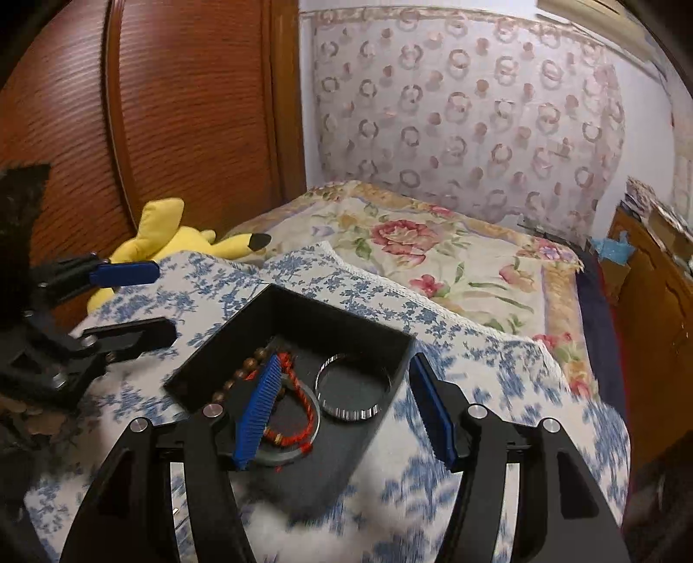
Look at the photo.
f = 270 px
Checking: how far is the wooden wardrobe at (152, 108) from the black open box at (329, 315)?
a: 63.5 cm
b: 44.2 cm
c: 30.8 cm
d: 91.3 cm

d

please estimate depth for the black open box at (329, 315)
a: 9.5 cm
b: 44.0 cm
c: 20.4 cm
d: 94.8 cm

c

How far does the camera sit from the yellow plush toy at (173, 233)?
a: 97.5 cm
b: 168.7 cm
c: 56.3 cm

c

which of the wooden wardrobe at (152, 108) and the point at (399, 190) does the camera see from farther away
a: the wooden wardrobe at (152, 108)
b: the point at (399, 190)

b

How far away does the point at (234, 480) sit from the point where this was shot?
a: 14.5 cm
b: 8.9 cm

a

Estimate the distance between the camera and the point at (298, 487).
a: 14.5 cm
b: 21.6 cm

a

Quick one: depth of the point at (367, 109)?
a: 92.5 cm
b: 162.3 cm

b

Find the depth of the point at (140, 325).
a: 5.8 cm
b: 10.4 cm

b

